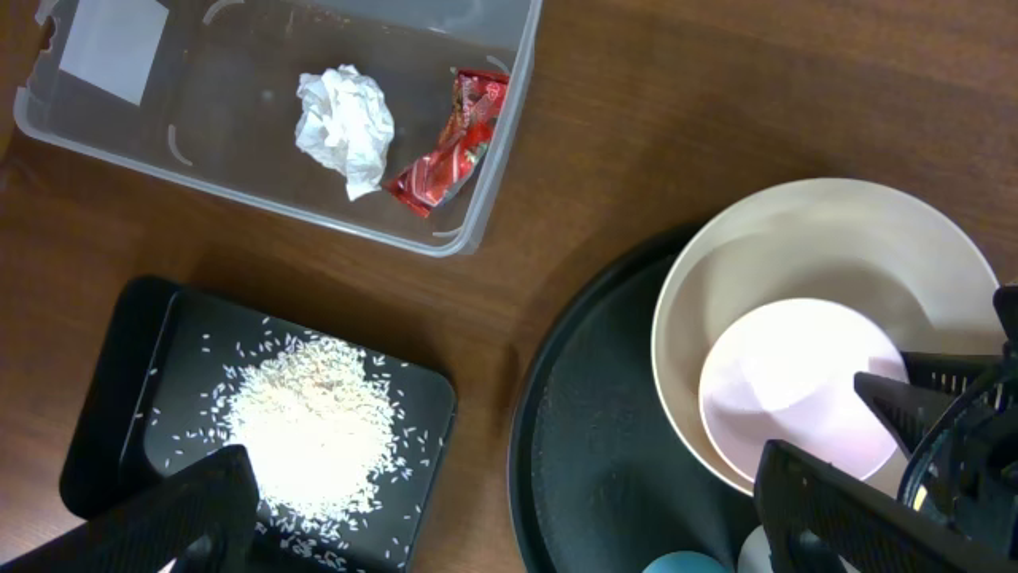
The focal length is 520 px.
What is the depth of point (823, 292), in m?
0.36
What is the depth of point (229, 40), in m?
0.42
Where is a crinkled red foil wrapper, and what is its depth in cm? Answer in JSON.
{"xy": [425, 185], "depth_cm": 37.1}
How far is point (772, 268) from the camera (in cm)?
35.9
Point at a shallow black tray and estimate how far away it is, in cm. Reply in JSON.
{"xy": [621, 502], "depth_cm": 37.0}
